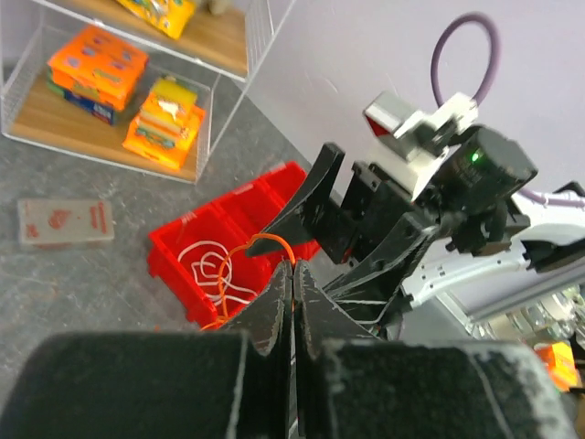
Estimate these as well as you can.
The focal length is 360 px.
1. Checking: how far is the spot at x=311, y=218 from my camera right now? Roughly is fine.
332 mm
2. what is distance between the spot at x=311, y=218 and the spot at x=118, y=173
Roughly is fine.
431 mm
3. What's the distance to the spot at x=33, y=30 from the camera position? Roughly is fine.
615 mm
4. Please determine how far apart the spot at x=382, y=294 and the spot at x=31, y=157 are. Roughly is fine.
567 mm
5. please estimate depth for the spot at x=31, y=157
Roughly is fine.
546 mm
